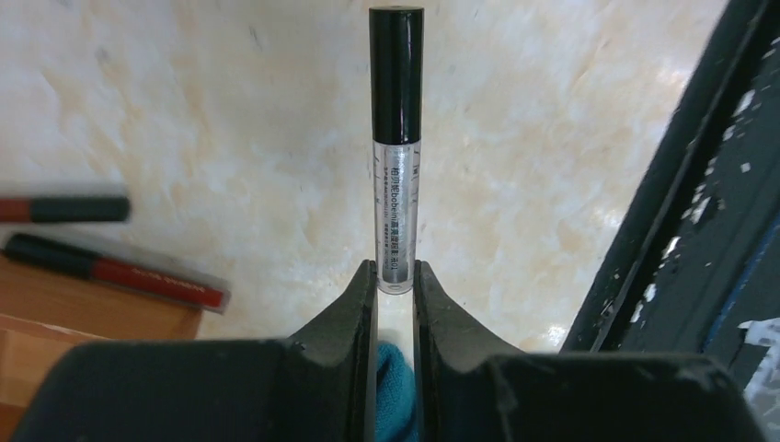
To reach the dark red tube at <36, 250> starting at the black cap at <394, 20>, which would be the wrong way to move in the image, left or right? -> Right.
Would it be a mistake to say the silver tube at <396, 158> is farther from the camera than the dark red tube at <36, 250>? -> Yes.
The dark red tube at <36, 250> would linger in the frame longest under a pan in which direction, left or right? -> Left.
